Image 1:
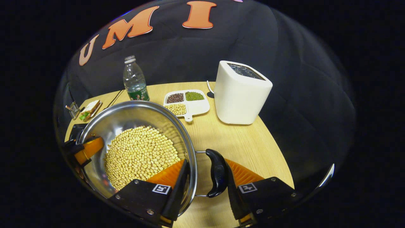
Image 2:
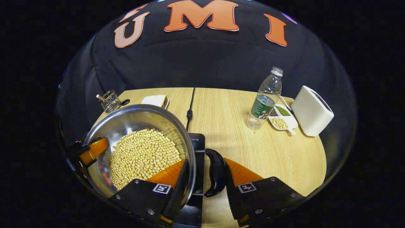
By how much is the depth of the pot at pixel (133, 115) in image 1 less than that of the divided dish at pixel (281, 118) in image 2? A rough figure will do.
11 centimetres
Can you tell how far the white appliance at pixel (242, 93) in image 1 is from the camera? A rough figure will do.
20 centimetres
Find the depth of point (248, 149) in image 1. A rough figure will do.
21 centimetres
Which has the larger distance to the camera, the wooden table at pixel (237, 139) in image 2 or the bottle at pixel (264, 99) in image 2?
the wooden table
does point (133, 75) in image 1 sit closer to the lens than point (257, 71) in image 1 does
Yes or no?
yes
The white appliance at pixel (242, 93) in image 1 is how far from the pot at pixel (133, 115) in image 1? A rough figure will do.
24 centimetres
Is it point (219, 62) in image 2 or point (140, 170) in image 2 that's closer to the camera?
point (140, 170) in image 2
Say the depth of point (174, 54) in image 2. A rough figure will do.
37 centimetres
